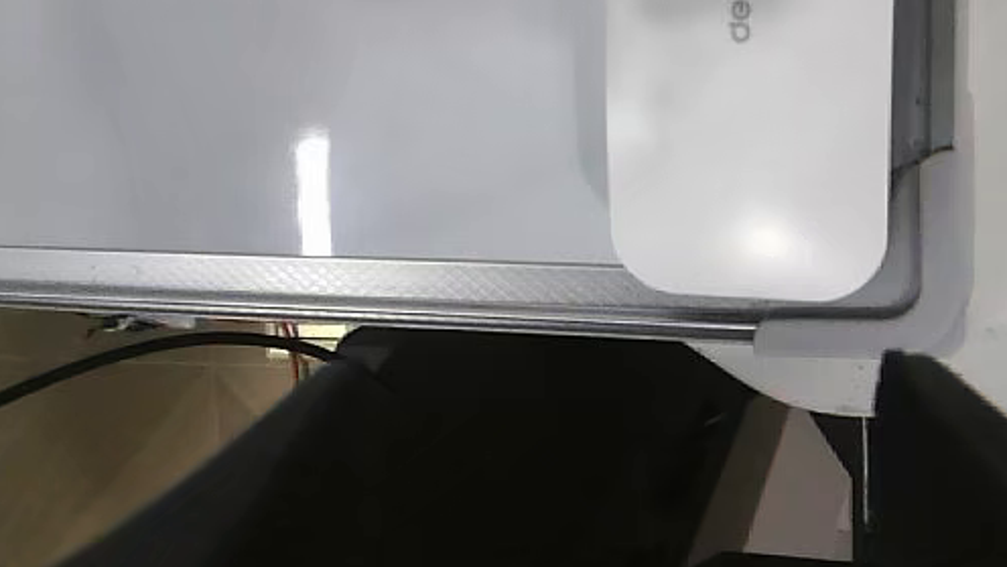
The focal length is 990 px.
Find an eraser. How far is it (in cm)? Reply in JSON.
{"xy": [758, 25], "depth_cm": 21.5}
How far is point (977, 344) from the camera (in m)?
0.246
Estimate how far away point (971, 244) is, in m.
0.236
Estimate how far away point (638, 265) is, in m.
0.230
